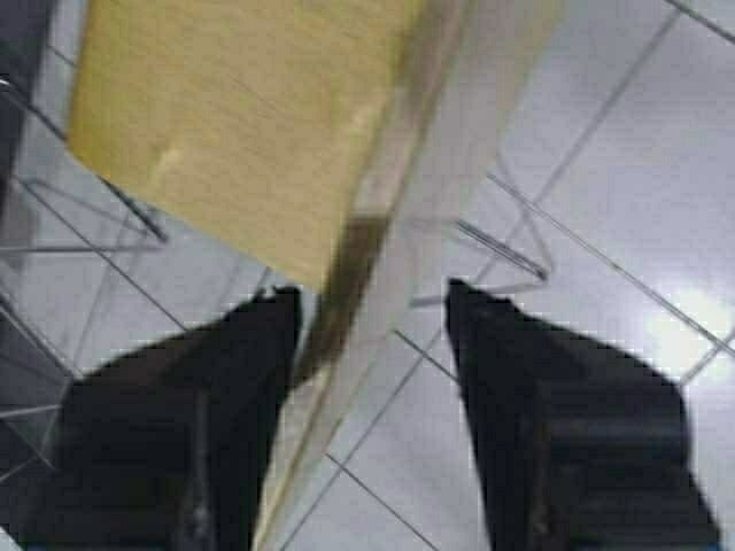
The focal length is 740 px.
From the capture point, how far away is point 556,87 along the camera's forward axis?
0.916 metres

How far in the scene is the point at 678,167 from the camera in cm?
88.6

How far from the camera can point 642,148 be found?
897 mm

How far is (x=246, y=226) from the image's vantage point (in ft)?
2.123

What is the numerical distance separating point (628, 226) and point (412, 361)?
39.7 centimetres

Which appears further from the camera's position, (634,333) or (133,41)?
(634,333)

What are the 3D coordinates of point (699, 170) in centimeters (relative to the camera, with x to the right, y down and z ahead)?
(35.7, -10.4, 87.6)

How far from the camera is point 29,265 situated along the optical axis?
1455 mm

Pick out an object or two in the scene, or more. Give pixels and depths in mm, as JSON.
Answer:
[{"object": "floor", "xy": [597, 230], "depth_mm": 951}]

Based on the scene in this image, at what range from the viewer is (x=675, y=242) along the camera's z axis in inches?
36.00

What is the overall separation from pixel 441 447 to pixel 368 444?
138 millimetres

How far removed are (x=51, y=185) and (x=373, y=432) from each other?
0.733 metres

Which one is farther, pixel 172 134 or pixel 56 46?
pixel 56 46

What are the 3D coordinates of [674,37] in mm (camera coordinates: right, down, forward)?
(315, -253, 844)

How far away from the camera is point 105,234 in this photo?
1.306 meters

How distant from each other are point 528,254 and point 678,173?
22.0 centimetres

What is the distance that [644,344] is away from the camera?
972mm

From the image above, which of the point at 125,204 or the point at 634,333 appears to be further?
the point at 125,204
